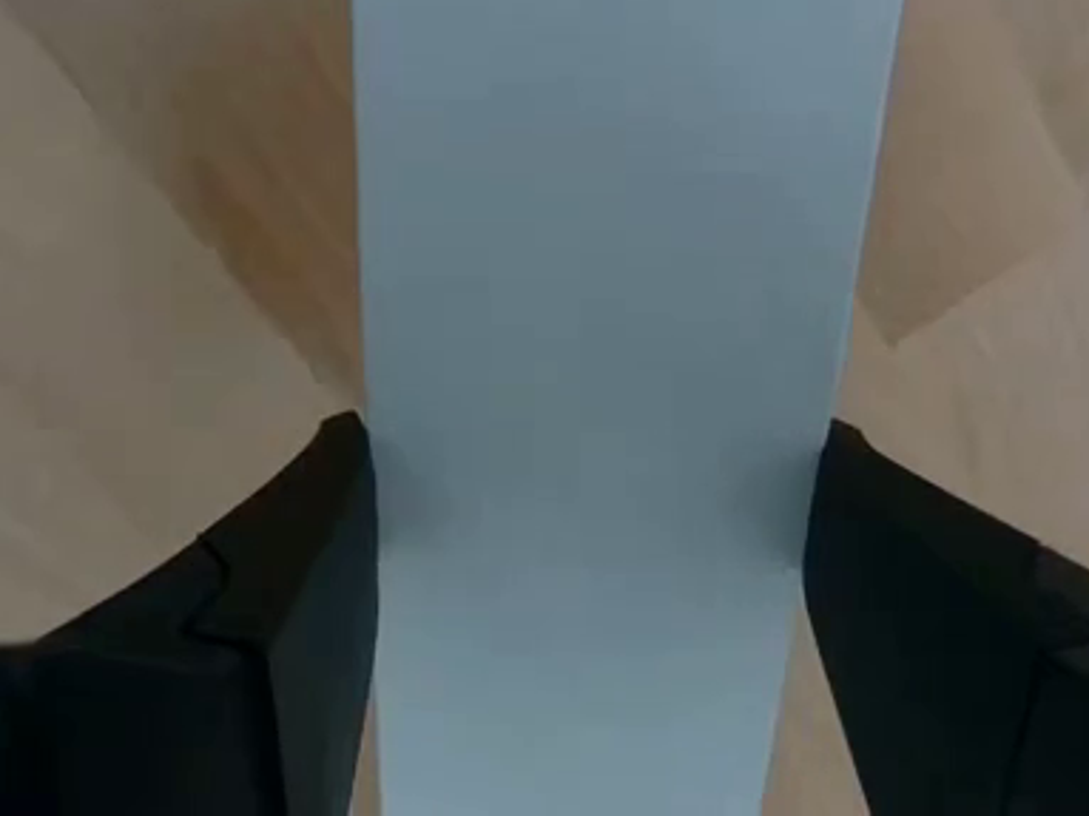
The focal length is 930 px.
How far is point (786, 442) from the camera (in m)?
0.100
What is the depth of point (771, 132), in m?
0.089
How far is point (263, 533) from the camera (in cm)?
7.6
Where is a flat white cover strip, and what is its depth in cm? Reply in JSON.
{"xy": [632, 220], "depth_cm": 9.3}
